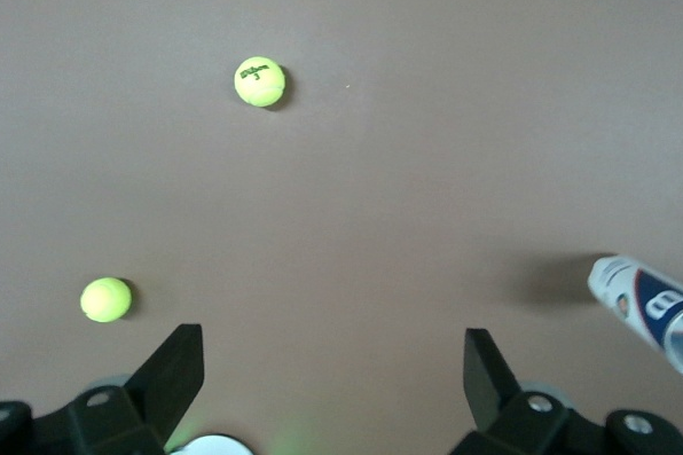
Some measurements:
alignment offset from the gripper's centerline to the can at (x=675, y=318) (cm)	right 31.9, then down 9.3
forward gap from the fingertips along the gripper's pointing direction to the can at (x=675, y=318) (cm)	26.4
